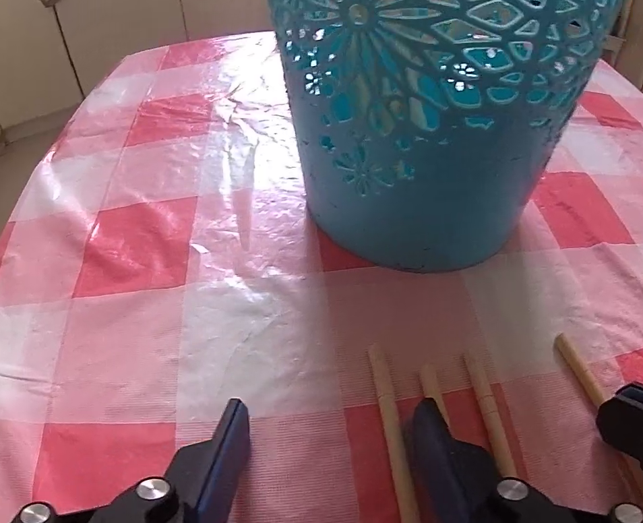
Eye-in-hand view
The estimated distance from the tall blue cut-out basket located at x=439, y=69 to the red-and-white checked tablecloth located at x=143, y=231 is 0.146m.
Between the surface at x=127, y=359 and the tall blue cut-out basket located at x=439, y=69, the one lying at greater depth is the surface at x=127, y=359.
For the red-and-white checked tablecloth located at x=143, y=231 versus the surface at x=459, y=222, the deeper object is the red-and-white checked tablecloth located at x=143, y=231.
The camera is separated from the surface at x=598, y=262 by 0.163m.
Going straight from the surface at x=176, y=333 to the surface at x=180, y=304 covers 0.013m.
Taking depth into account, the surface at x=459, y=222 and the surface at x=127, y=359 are 0.129m apart.
